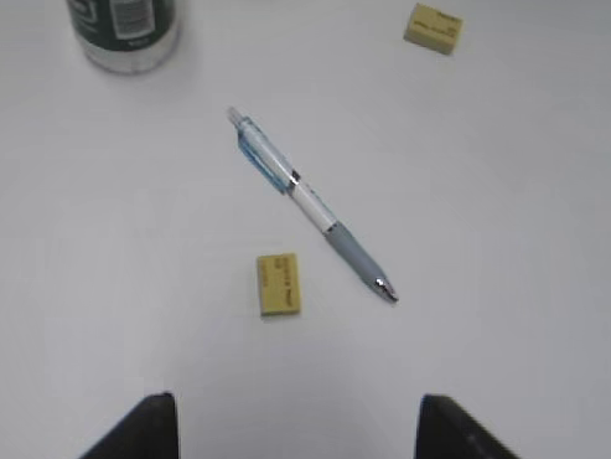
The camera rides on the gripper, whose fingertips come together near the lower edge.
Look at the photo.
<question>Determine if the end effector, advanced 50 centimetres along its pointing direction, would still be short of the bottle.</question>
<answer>No.</answer>
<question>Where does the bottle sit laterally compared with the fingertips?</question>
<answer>9 centimetres to the left.</answer>
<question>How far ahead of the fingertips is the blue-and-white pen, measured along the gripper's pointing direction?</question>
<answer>23 centimetres.</answer>
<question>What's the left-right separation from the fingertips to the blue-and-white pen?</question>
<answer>1 centimetre to the right.</answer>
